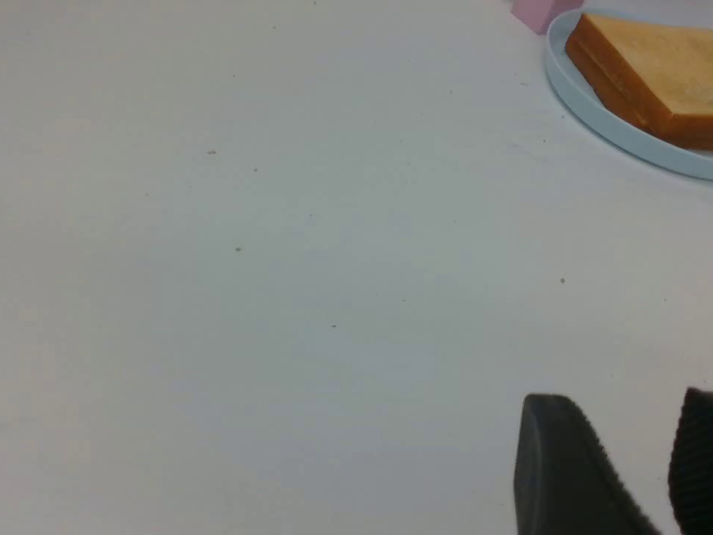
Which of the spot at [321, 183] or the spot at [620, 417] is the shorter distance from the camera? The spot at [620, 417].
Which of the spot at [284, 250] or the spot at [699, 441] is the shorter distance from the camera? The spot at [699, 441].
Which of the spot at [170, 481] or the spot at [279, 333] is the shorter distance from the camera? The spot at [170, 481].
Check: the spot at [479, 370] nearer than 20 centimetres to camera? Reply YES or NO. NO.
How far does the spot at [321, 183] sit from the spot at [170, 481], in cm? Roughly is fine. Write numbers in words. Seventeen centimetres.
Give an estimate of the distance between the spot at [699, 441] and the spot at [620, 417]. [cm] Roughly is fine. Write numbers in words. Seventeen centimetres.
